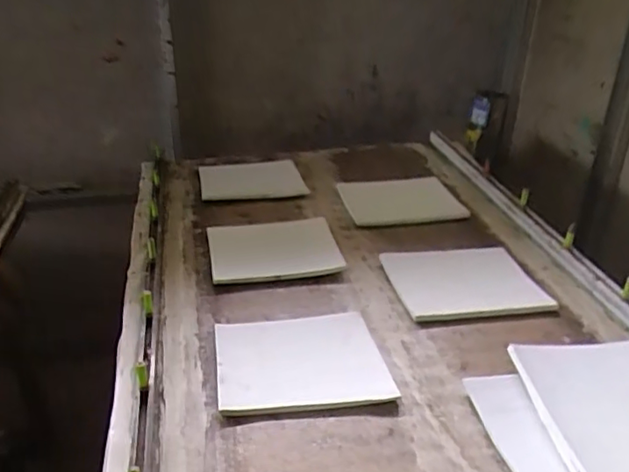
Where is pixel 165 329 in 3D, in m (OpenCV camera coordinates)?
(-0.252, 0.158, 0.992)

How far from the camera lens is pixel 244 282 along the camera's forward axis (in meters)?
1.081

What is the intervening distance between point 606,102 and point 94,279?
4.838 ft

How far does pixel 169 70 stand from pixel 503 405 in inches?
45.03

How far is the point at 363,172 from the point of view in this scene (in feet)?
4.727

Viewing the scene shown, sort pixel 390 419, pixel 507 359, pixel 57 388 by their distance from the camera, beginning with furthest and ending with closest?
pixel 57 388, pixel 507 359, pixel 390 419

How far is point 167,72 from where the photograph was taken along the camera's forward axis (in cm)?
153.0

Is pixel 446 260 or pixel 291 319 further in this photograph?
pixel 446 260

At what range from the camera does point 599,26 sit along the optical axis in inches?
58.37

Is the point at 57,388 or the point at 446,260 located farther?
the point at 57,388

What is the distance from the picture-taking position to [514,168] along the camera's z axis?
1793 millimetres

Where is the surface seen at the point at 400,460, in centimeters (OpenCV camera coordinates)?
(11.3, 29.7, 79.1)

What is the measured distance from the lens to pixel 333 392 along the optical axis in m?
0.857

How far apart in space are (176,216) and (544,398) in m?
0.803

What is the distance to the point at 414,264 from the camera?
1150mm

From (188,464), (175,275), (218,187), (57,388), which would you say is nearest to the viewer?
(188,464)

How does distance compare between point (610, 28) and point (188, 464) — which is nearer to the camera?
point (188, 464)

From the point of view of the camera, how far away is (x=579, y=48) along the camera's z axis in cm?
155.8

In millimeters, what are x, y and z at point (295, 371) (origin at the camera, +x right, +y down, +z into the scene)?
(-29, 203, 888)

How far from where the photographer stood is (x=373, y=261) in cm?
116.8

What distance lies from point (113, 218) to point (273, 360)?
989 millimetres

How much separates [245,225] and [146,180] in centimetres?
31.9

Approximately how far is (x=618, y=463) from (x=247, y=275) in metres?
0.634
